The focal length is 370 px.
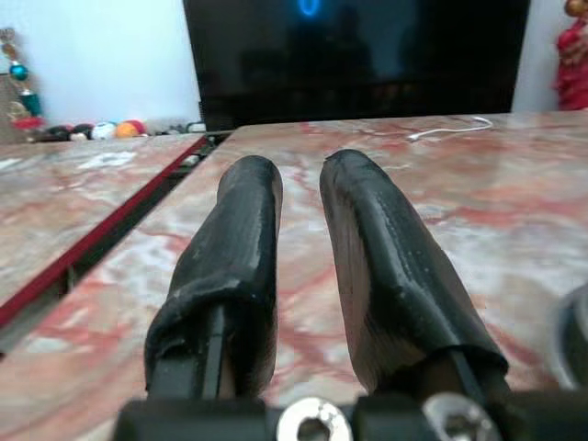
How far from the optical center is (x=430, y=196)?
1.627 feet

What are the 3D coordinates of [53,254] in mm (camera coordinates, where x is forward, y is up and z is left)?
(433, -45, 281)

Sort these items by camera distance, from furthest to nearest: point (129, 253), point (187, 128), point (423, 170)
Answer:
point (187, 128), point (423, 170), point (129, 253)

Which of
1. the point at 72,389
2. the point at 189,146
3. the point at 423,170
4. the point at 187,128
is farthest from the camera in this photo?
the point at 187,128

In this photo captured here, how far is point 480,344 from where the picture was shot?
0.07m

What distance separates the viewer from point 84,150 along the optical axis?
3.152 ft

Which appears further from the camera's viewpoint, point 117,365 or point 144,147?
point 144,147

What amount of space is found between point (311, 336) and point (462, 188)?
1.103 feet

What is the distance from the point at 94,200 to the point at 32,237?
0.12 metres

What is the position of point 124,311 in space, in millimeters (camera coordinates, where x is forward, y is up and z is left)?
(329, -85, 151)

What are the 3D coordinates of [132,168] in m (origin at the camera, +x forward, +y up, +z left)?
(0.757, 0.097, 0.329)

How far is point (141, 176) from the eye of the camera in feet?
2.28

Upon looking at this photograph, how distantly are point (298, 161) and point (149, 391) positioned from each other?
0.63m

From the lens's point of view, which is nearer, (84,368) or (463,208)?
(84,368)

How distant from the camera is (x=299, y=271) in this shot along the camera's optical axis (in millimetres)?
366

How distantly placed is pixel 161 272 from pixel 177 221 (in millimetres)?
121

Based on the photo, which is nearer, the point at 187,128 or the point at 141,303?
the point at 141,303

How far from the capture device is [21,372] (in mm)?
278

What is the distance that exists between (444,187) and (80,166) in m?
0.74

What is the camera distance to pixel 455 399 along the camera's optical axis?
61 mm

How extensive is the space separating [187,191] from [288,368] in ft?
1.35

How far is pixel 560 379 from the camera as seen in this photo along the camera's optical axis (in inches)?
8.54

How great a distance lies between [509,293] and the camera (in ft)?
1.00
